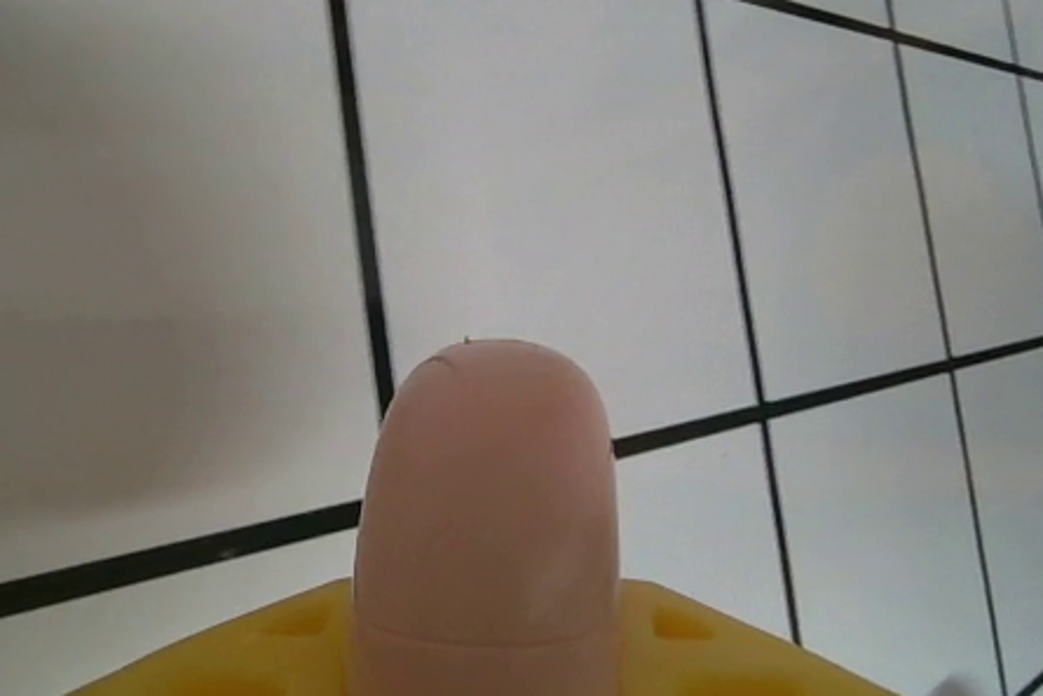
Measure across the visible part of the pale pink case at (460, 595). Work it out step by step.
True span ≈ 1.9 cm
Opposite edges: (355, 595), (617, 595)
Apparent span = 617 - 355 = 262 px
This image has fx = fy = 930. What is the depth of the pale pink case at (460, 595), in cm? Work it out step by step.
Depth = focal length * true span / apparent span = 930 * 1.9 / 262 = 6.7 cm
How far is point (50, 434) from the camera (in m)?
0.112
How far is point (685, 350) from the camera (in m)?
0.192
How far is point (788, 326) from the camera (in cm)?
21.9
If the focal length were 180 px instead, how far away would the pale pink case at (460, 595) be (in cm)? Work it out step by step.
Depth = focal length * true span / apparent span = 180 * 1.9 / 262 = 1.3 cm
